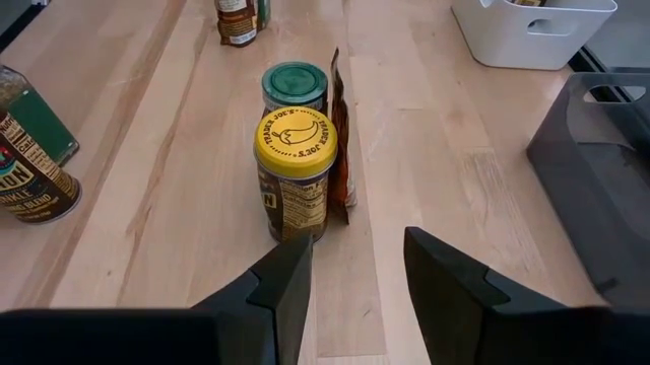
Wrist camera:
Comparing how far the yellow-lidded jar near (295,177) and the point at (611,129) are from the camera, the farther is the point at (611,129).
As the crow flies, the yellow-lidded jar near (295,177) to the green-lidded jar near (295,86) is 7 cm.
In this image, the depth of the green-lidded jar near (295,86) is roughly 22 cm.
The photo places the point at (582,168) at a depth of 26 cm.
The photo places the point at (448,58) at a depth of 43 cm.
In camera coordinates, the orange-brown packet near (340,142) has a depth of 20 cm.
Along the camera's viewing axis, the point at (527,22) is 37 cm out.
The distance between the camera and the point at (24,192) comes out to 24 cm.
